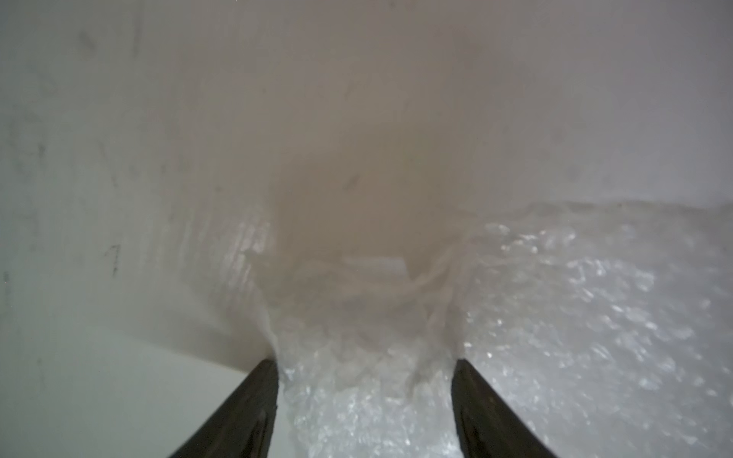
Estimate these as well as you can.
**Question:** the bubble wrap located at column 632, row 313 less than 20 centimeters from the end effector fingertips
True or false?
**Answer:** true

